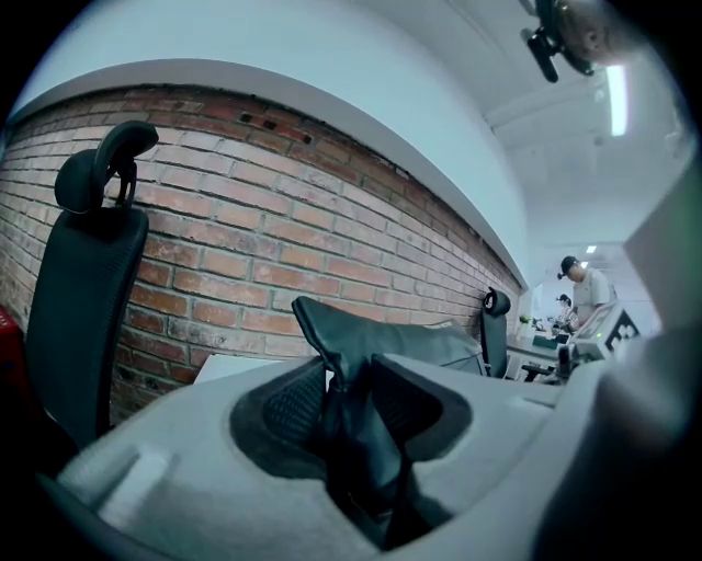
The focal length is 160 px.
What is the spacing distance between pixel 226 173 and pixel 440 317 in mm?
931

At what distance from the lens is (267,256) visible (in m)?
0.370

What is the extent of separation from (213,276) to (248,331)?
15.3cm

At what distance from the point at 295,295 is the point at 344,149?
18.67 inches

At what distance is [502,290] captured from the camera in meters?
1.241

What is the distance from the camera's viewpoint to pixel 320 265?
0.434m

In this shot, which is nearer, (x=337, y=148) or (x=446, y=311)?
(x=337, y=148)

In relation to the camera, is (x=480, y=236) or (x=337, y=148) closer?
(x=337, y=148)

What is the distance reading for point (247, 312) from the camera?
351 millimetres

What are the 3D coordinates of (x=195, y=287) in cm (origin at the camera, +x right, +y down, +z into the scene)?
(-34.9, 2.1, 29.4)

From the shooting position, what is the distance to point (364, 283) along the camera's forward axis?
501 mm

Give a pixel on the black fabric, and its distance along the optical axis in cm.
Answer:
(328, 328), 10.4 cm

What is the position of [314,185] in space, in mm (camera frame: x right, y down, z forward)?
(-100, -256, 416)

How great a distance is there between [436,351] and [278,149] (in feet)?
1.811

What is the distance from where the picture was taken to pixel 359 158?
476 mm

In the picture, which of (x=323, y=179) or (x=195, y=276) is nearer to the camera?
(x=195, y=276)

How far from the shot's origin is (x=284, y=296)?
392mm

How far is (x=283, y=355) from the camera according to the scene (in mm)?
391
